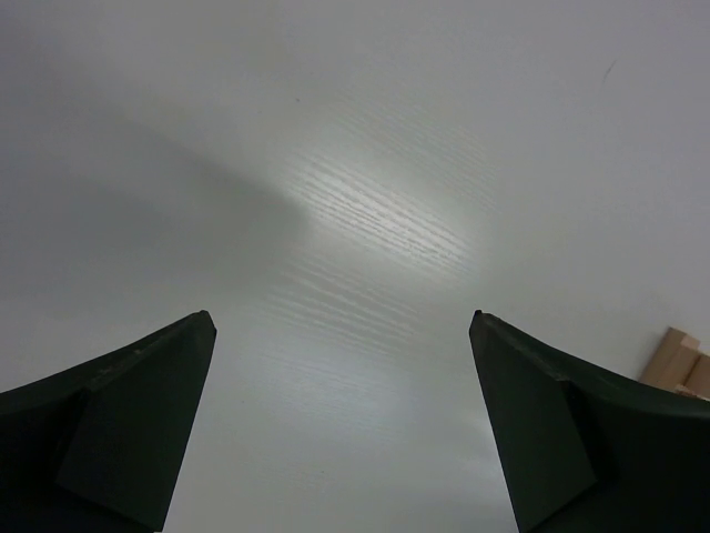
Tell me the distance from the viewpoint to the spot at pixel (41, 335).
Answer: approximately 8.8 inches
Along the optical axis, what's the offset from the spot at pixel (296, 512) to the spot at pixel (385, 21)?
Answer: approximately -2.8 inches
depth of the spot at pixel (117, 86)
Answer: approximately 8.0 inches
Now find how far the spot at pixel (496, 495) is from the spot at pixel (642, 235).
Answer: approximately 9.7 inches
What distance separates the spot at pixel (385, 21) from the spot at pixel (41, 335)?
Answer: approximately 9.7 inches
